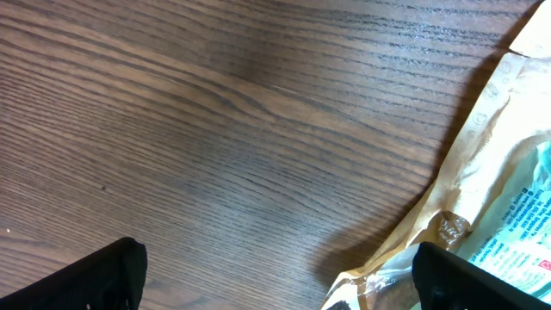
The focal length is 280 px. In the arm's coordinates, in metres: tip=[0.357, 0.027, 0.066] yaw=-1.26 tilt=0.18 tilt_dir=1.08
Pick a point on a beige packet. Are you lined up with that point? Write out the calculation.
Beige packet: pixel (508, 124)
Spot straight below the gripper: (291, 173)
Gap right in the picture ≈ 0.101 m
Gap up in the picture ≈ 0.036 m
Picture right, in the arm's axes = (cos(yaw), sin(yaw)) = (cos(-1.26), sin(-1.26)) = (0.306, -0.952)
Picture up, in the arm's axes = (-sin(yaw), cos(yaw)) = (0.952, 0.306)
Move = gap right × picture right + gap up × picture up = 0.101 × (0.306, -0.952) + 0.036 × (0.952, 0.306) = (0.065, -0.085) m
New position = tip + move = (0.357, 0.027) + (0.065, -0.085) = (0.422, -0.058) m
Length of the move = √(0.065² + (-0.085)²) = 0.107 m
Lined up (within 0.02 m)? 0.107 ≥ 0.02, so no
